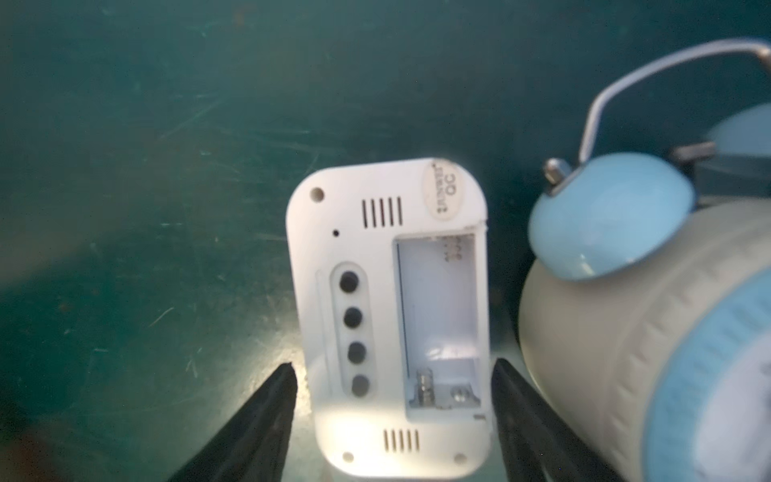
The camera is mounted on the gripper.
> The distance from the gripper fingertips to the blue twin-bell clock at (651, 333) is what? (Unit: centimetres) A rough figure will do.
7
